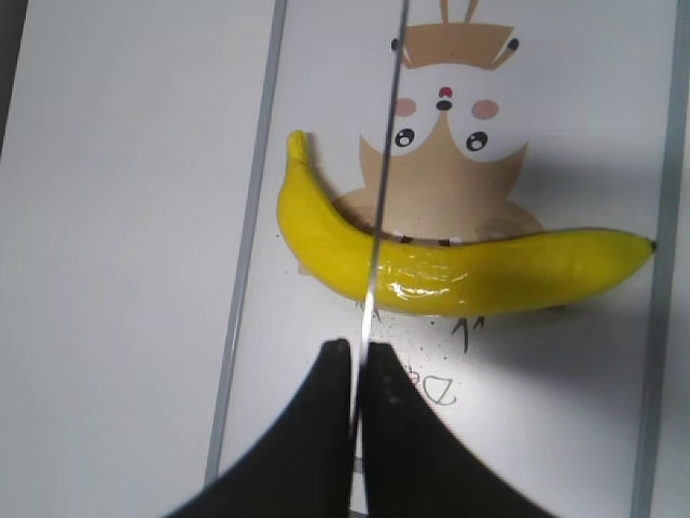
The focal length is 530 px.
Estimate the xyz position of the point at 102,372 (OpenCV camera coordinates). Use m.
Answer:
(-0.160, 0.085, 0.349)

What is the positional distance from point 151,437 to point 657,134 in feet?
1.08

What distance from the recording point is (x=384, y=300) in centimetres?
25.3

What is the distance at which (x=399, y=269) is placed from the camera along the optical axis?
0.25 m

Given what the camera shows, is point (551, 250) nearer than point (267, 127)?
Yes

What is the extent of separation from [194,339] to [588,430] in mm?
223

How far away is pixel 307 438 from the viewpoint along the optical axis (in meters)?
0.08

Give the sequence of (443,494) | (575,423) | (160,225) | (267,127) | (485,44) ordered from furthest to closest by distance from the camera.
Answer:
(160,225) → (267,127) → (485,44) → (575,423) → (443,494)

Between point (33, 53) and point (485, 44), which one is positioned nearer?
point (485, 44)

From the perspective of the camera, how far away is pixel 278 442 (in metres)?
0.08

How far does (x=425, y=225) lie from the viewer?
281mm

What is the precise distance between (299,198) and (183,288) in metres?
0.11

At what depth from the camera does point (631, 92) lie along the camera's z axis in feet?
0.85

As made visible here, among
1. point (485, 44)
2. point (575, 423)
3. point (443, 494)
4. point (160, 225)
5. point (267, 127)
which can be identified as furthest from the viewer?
point (160, 225)

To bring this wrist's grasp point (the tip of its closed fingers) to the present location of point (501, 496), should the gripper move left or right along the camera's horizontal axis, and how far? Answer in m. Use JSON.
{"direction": "right", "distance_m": 0.017}

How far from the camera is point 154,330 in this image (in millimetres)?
339

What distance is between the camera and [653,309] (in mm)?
247

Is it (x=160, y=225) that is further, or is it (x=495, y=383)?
(x=160, y=225)

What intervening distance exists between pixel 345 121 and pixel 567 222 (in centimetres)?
13.1

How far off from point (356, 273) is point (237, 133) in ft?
0.44

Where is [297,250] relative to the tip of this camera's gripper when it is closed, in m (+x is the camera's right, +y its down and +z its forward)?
(-0.028, -0.028, 0.151)

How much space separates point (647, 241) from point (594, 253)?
3.0cm

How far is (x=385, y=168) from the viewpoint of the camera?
29.1 cm

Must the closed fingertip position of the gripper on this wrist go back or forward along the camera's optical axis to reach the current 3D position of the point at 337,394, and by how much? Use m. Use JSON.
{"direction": "back", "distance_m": 0.027}

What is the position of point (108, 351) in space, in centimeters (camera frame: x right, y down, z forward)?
(-15.7, 7.1, 34.9)

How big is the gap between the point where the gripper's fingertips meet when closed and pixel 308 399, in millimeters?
31

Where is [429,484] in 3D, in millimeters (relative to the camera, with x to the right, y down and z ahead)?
(10, 31, 68)
